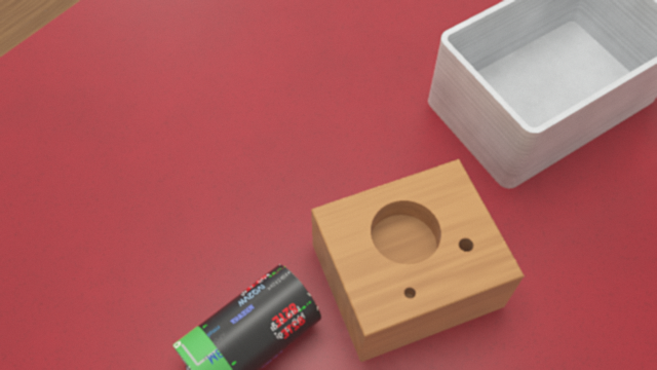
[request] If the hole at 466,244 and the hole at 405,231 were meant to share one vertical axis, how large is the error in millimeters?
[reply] 28 millimeters
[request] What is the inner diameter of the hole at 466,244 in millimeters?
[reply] 7 millimeters
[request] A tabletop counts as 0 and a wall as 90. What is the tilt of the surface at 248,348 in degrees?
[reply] 39 deg
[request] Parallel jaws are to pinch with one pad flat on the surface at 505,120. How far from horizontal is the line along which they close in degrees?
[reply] 0 deg
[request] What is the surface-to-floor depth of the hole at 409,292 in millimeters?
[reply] 8 millimeters
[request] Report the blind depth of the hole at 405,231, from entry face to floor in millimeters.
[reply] 15 millimeters
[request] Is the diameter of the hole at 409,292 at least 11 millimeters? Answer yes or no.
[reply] no
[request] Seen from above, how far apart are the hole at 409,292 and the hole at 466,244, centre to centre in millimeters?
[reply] 36 millimeters
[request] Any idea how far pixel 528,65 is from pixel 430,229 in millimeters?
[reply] 141 millimeters
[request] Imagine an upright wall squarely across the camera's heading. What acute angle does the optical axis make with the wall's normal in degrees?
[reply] 60 deg
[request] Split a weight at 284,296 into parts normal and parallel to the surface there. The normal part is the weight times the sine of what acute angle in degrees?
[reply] 81 deg
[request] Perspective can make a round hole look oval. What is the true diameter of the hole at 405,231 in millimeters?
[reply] 33 millimeters
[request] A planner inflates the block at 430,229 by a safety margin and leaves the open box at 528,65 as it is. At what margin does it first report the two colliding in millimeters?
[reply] 30 millimeters
